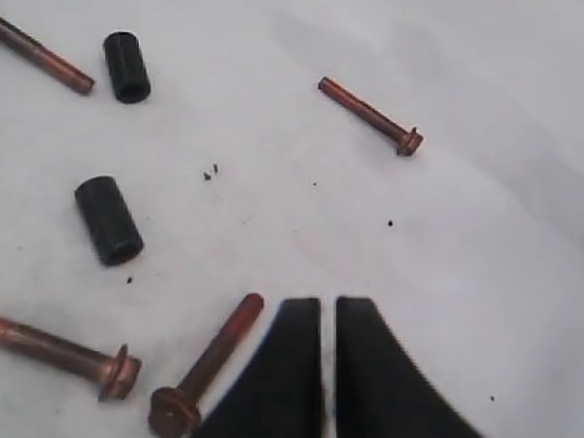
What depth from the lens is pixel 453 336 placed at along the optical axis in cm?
35.3

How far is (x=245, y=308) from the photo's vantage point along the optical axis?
293 millimetres

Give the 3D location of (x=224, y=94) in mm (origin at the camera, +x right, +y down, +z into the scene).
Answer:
(-36, -67, 370)

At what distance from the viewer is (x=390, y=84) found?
45.3 centimetres

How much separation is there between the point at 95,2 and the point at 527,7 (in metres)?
0.435

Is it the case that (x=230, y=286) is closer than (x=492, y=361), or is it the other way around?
(x=230, y=286)

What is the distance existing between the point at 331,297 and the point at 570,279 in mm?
183

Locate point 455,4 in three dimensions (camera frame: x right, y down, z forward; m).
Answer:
(0.138, -0.181, 0.568)

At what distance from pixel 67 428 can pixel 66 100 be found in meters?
0.147

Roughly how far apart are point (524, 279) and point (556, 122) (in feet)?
0.606

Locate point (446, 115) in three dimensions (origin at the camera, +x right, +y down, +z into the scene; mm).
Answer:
(105, -71, 464)

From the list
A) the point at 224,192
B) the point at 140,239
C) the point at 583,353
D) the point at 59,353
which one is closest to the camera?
the point at 59,353

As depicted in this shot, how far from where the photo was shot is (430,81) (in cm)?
47.8

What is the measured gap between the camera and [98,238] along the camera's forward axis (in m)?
0.275

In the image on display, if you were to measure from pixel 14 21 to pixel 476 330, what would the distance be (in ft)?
0.903

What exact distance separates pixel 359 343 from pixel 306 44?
35.7 centimetres

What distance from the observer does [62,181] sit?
11.53 inches

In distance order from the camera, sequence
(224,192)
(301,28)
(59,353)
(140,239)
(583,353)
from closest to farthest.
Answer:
(59,353) → (140,239) → (224,192) → (583,353) → (301,28)

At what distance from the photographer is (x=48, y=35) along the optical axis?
1.093 ft

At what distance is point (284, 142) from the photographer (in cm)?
37.2

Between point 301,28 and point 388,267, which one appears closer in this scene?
point 388,267

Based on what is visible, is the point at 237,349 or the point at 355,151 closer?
the point at 237,349

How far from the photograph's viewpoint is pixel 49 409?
0.243m
